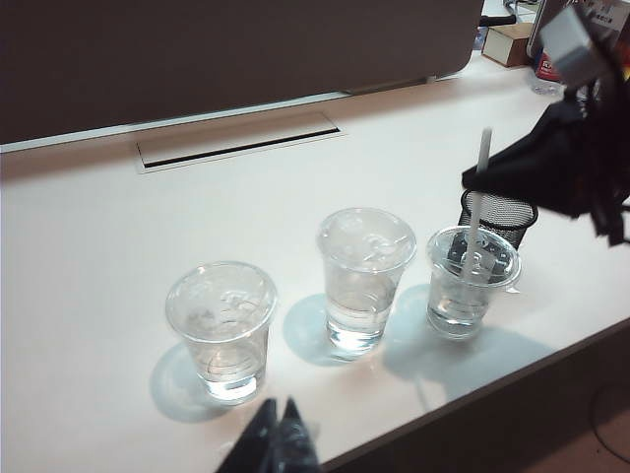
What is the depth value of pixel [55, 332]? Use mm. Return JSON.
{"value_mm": 508}
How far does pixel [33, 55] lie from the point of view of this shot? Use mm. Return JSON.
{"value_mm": 706}
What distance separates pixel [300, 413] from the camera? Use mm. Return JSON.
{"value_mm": 445}
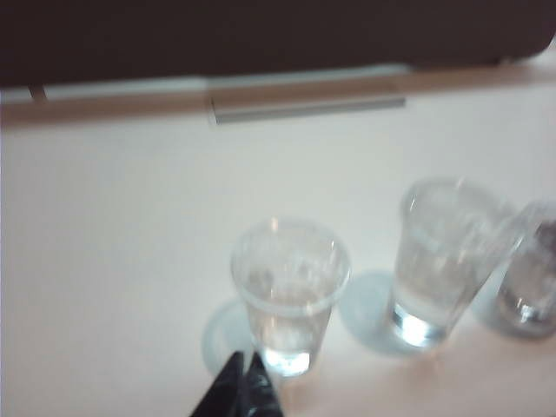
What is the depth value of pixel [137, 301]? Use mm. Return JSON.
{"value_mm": 430}
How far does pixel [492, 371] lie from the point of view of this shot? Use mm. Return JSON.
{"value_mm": 385}
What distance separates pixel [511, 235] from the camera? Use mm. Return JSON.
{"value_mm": 310}
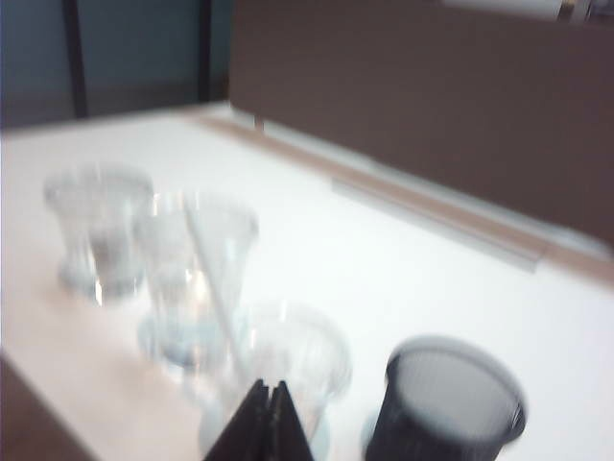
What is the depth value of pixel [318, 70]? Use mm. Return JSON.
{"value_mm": 903}
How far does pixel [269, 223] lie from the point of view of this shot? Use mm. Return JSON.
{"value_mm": 652}
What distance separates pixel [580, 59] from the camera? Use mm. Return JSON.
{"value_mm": 628}
